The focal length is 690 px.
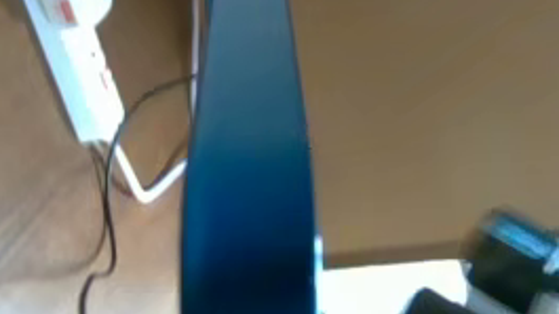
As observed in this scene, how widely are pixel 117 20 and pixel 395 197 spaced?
1.713 ft

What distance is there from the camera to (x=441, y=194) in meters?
1.03

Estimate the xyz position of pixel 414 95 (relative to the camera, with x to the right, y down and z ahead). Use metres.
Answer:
(0.189, -0.087, 0.966)

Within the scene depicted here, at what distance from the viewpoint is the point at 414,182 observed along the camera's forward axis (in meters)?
1.03

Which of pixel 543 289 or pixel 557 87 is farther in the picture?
pixel 557 87

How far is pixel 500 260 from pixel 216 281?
12.51 inches

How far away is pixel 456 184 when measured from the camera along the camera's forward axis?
101.9 centimetres

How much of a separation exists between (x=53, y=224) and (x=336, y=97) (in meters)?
0.54

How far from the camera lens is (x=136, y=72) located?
29.19 inches

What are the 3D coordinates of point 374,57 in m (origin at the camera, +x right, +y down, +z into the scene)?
(0.132, -0.139, 0.951)

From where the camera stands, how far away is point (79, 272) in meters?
0.57

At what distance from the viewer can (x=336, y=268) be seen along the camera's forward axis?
1124 millimetres

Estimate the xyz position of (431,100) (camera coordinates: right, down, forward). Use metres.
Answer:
(0.212, -0.081, 0.963)

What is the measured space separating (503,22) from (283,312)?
89.7 centimetres

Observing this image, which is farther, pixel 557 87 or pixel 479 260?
pixel 557 87

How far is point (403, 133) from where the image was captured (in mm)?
996

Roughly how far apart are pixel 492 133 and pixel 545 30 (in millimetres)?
162

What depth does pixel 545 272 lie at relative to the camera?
13.68 inches

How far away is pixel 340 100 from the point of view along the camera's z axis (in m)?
0.99

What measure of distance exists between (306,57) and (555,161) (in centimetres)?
37.8
